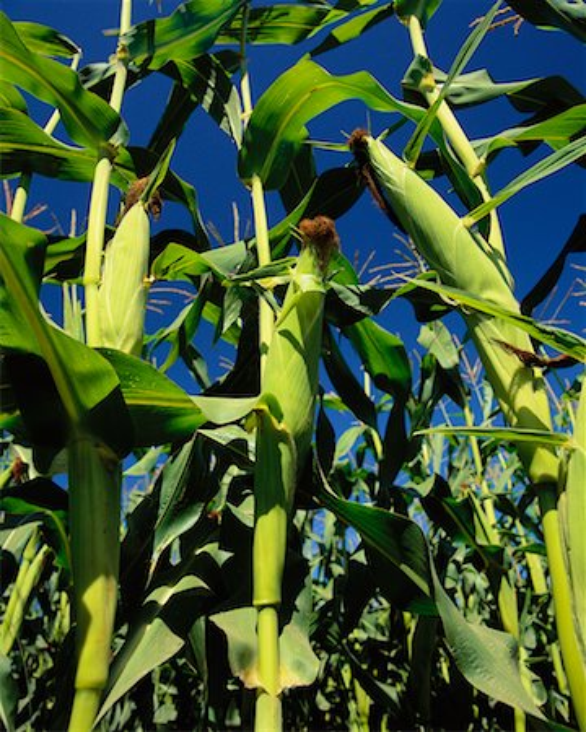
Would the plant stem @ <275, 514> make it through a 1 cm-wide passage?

No.

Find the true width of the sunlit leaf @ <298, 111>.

My estimate is 9.0 cm.

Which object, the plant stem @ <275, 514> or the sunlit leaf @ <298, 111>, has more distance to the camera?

That's the sunlit leaf.

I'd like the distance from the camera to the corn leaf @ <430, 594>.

113.4 cm or so.

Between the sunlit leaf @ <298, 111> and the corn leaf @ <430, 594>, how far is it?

They're about 68.1 cm apart.

